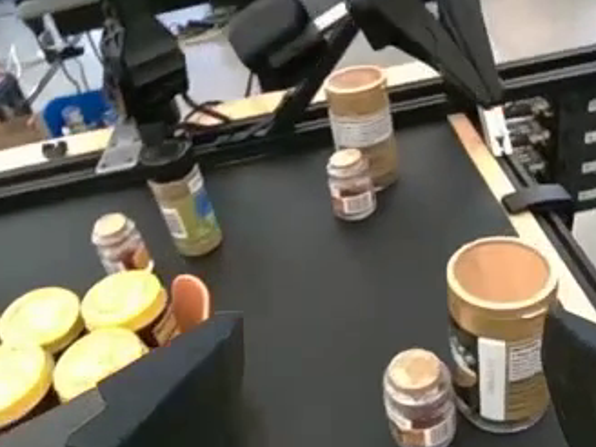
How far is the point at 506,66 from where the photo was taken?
0.719 metres

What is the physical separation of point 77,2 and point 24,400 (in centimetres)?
83.2

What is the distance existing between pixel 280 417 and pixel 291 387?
0.025 meters

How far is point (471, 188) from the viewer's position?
0.566m

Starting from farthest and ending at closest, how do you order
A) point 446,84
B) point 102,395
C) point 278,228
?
1. point 446,84
2. point 278,228
3. point 102,395

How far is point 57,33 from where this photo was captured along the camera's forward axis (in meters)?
1.077

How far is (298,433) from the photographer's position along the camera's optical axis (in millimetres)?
387

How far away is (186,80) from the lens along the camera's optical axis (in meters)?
0.698

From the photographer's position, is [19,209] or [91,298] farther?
[19,209]

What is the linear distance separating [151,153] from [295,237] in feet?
0.493

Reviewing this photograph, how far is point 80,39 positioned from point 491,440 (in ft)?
3.302

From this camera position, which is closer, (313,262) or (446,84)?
(313,262)

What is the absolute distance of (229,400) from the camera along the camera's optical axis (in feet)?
0.321

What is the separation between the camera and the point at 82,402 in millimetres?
72

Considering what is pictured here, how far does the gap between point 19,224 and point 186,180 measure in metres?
0.278

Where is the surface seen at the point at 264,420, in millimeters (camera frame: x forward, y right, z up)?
(401, -22, -135)

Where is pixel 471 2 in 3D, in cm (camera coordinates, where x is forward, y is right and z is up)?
(27.5, 8.2, 10.4)

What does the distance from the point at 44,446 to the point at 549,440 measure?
349 millimetres

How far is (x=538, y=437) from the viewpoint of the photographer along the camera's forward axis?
0.345 meters

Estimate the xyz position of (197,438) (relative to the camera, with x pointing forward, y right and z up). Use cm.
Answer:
(8.3, -1.4, -3.1)

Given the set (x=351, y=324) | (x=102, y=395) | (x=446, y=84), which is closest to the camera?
(x=102, y=395)

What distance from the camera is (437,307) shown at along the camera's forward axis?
44.9cm
